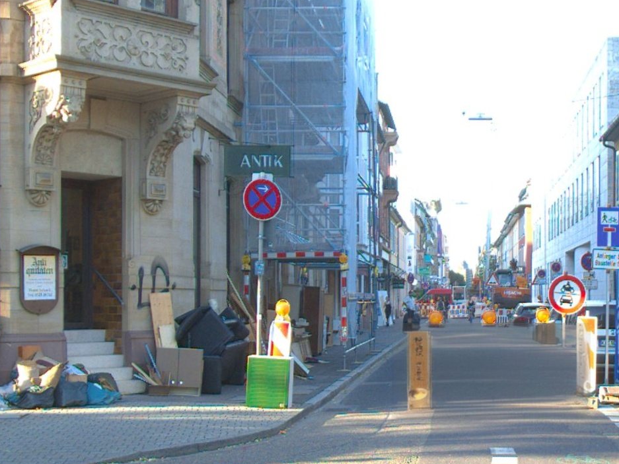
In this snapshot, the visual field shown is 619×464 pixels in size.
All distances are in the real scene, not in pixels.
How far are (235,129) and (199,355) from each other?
7532mm

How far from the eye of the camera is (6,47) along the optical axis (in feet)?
53.0

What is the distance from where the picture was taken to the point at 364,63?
27.5 meters

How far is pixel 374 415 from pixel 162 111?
5.80m

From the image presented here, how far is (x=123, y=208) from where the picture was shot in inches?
688

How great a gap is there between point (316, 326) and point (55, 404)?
13.8 m

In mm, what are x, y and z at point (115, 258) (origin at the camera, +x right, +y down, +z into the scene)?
(-3087, 418, 17621)

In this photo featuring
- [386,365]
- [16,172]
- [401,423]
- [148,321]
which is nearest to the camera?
[401,423]

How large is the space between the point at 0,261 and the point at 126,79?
3065 mm

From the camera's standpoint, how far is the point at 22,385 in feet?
49.3

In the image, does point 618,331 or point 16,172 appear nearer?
point 16,172

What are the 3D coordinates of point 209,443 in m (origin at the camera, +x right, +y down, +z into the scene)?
(-1.06, 2.14, 11.42)

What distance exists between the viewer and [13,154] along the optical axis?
16.1 meters

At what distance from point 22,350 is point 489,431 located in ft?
23.6

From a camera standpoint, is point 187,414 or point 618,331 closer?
point 187,414

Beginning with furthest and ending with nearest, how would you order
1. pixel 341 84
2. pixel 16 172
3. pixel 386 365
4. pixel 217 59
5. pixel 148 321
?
pixel 386 365 → pixel 341 84 → pixel 217 59 → pixel 148 321 → pixel 16 172

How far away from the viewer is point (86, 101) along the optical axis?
51.8ft

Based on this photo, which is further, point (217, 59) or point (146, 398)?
point (217, 59)

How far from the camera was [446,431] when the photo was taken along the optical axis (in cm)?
1237

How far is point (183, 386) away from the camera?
16999 millimetres

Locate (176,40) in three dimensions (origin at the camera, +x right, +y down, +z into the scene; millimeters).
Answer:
(-1997, -2778, 16822)

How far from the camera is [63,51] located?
1560cm

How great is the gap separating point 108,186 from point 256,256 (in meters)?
5.73
